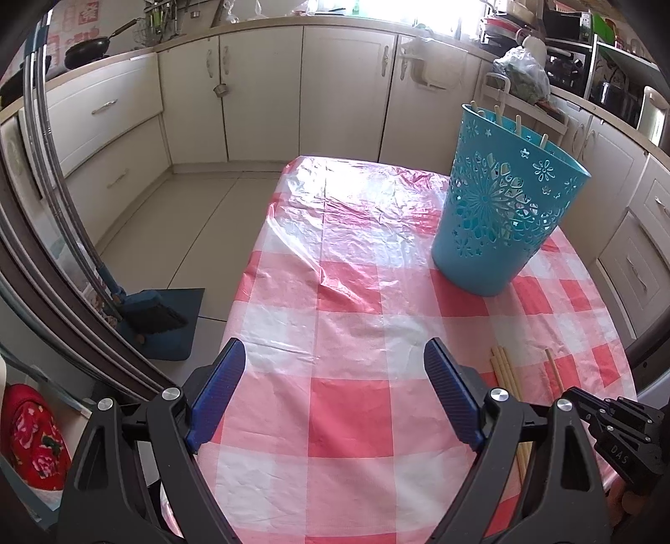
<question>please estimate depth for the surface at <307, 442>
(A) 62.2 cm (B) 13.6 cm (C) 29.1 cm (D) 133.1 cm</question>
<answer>(B) 13.6 cm</answer>
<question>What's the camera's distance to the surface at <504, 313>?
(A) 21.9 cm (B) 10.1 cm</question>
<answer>(A) 21.9 cm</answer>
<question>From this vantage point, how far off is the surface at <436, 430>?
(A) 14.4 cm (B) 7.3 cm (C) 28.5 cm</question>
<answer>(A) 14.4 cm</answer>
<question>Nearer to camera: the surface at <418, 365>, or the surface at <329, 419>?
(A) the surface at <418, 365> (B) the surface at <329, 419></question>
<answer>(B) the surface at <329, 419></answer>
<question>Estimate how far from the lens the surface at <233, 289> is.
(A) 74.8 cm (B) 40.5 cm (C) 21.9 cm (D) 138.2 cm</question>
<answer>(A) 74.8 cm</answer>
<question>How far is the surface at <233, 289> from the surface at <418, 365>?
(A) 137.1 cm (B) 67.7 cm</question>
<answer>(B) 67.7 cm</answer>
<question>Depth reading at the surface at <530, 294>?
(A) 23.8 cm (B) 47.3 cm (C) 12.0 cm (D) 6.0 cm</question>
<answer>(A) 23.8 cm</answer>
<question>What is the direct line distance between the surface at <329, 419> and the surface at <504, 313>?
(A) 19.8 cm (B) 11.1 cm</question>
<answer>(A) 19.8 cm</answer>
